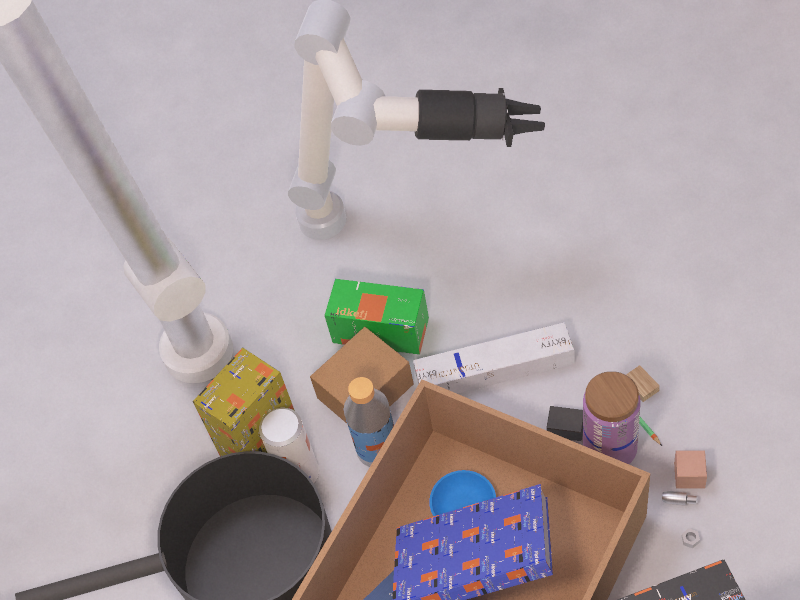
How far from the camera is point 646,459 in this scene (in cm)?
169.7

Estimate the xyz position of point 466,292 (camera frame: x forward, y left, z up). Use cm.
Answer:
(186.6, -9.2, 1.0)

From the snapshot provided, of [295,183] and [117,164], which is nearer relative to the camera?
[117,164]

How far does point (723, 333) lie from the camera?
5.853ft

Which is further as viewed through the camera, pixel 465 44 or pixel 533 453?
pixel 465 44

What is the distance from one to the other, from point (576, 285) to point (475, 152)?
280mm

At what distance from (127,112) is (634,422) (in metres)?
0.982

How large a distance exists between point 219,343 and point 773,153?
0.832 meters

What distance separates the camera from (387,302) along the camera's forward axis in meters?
1.785

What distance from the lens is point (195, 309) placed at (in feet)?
5.735

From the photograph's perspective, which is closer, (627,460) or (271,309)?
(627,460)

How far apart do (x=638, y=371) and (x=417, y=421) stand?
11.91 inches

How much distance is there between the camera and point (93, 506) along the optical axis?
1750mm

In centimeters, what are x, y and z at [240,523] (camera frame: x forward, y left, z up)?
(170.9, 20.2, -28.3)

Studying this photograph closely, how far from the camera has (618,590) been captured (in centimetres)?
160.9

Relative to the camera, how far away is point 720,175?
192.6 centimetres

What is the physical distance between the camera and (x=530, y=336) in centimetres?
177.1
